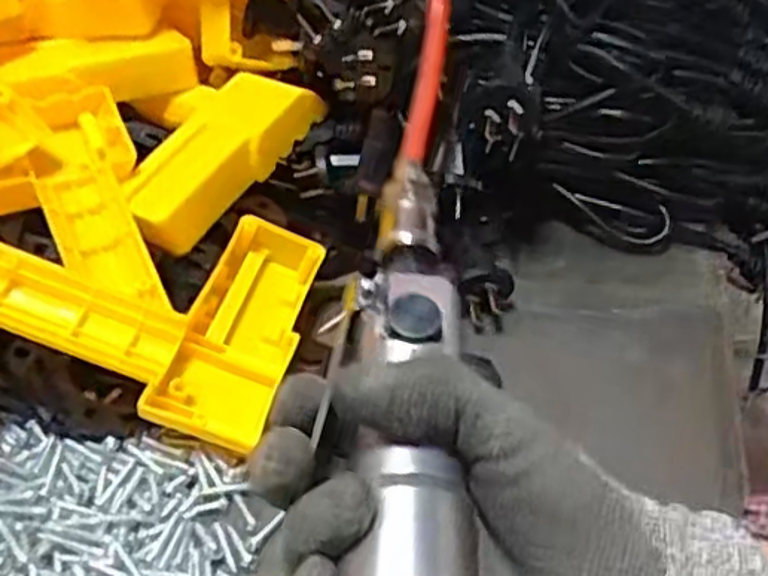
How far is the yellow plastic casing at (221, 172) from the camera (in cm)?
43.5
